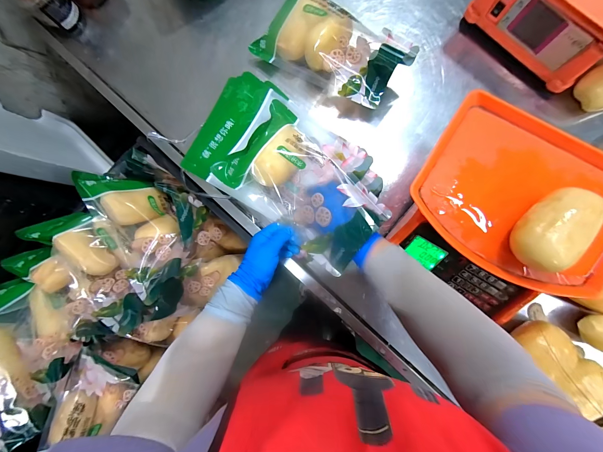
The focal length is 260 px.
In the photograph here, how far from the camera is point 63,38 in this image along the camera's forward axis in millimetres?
600

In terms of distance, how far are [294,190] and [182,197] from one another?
21.4cm

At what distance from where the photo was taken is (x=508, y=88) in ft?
1.751

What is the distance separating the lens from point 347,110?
54.6cm

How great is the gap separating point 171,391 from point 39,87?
35.97 inches

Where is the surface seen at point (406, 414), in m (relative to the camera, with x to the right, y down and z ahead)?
(0.083, 0.150, 0.206)

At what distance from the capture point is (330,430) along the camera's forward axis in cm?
19.8

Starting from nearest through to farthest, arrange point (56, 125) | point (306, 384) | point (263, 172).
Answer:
1. point (306, 384)
2. point (263, 172)
3. point (56, 125)

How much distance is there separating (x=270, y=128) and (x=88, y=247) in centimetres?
41.1

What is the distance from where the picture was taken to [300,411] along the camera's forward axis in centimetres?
21.2

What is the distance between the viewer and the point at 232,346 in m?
0.373

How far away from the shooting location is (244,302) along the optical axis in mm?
392

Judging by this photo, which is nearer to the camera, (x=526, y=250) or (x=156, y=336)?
(x=526, y=250)

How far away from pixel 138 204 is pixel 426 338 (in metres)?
0.556

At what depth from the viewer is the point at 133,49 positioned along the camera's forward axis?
0.587m

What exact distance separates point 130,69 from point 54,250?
1.369 feet

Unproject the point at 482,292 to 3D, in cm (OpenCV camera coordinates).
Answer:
(30.1, 11.1, 43.1)

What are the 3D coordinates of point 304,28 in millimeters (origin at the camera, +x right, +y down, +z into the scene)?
(5, -364, 477)

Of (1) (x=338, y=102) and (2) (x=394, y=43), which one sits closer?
(2) (x=394, y=43)

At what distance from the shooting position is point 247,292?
399mm

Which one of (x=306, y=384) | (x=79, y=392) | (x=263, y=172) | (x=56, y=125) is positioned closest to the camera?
(x=306, y=384)

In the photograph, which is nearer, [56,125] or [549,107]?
[549,107]

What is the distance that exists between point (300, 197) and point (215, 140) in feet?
0.655
